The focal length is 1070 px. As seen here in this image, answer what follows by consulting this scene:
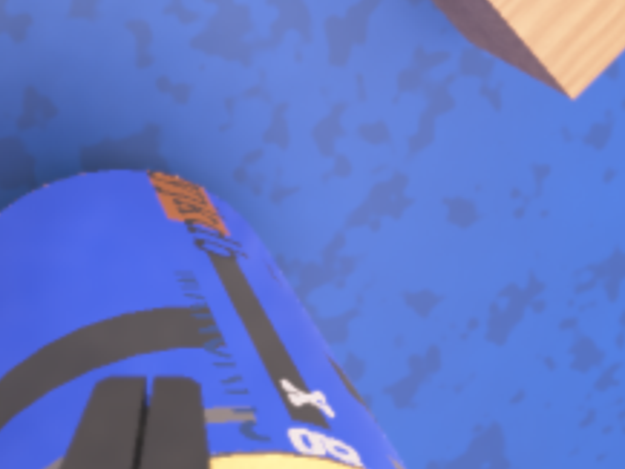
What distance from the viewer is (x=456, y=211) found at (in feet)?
0.816

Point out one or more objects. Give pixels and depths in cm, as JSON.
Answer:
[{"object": "can", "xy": [283, 461], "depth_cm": 12.9}]

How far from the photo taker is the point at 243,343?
0.508 feet

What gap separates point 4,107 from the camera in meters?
0.208

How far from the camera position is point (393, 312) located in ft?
0.835

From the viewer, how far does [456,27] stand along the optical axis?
9.01 inches

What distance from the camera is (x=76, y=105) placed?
21.2 cm

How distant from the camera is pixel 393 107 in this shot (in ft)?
0.766
